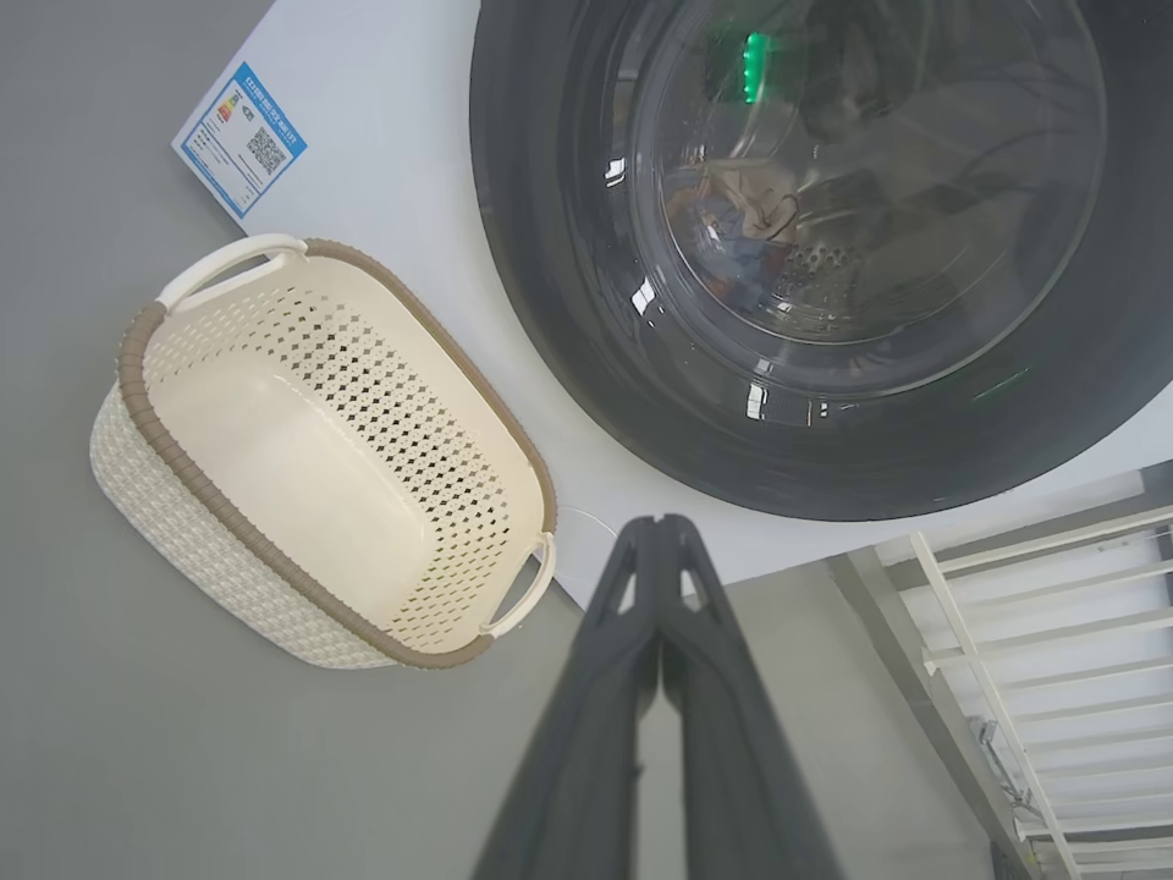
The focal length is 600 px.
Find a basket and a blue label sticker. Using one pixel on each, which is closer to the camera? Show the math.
Basket: at (314, 460), depth ~ 48.9 cm
Blue label sticker: at (243, 144), depth ~ 44.4 cm
Compare the depths: 44.4 < 48.9
Answer: blue label sticker
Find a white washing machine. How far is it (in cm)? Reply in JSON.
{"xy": [1031, 242], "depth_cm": 38.4}
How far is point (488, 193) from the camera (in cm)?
39.4
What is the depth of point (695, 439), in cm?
45.5
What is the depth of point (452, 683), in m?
0.513
